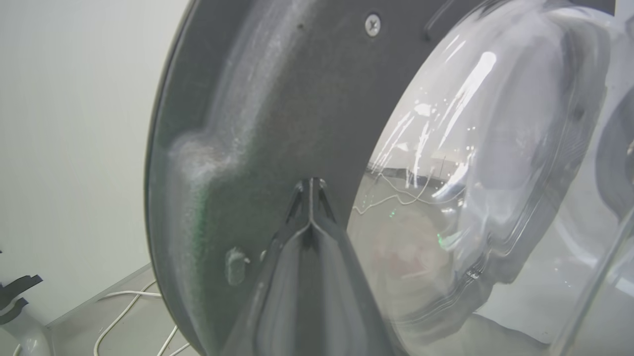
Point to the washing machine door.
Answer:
(257, 123)

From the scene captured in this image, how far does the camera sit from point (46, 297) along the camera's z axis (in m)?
0.57
